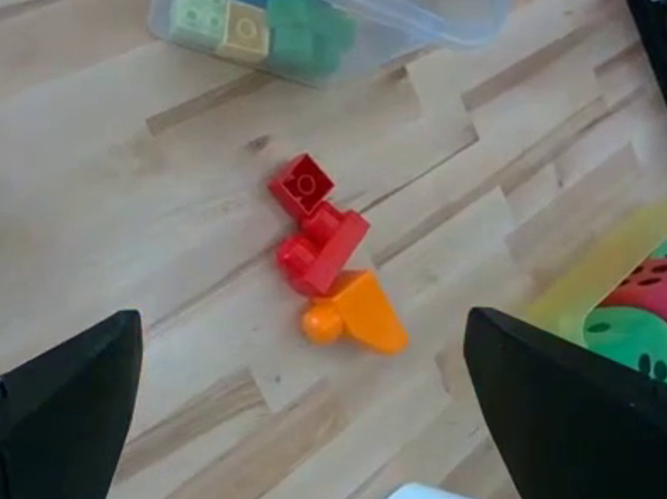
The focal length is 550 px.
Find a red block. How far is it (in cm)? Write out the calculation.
Pixel: (301, 185)
Edges: (282, 204), (322, 170)
Apparent size = √((322 - 282)² + (204 - 170)²) = 52 px
Actual size ≈ 3.9 cm
Depth = focal length × actual size / apparent size = 550 × 3.9 / 52 = 41.2 cm
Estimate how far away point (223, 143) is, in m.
0.383
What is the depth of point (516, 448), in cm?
9.0
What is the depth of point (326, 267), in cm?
37.5
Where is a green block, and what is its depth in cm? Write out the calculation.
Pixel: (199, 5)
Edges: (172, 8), (226, 23)
Apparent size = √((226 - 172)² + (23 - 8)²) = 56 px
Actual size ≈ 3.6 cm
Depth = focal length × actual size / apparent size = 550 × 3.6 / 56 = 35.4 cm
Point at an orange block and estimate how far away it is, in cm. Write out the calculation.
Pixel: (353, 313)
Edges: (354, 338), (364, 273)
Apparent size = √((364 - 354)² + (338 - 273)²) = 66 px
Actual size ≈ 4.6 cm
Depth = focal length × actual size / apparent size = 550 × 4.6 / 66 = 38.3 cm
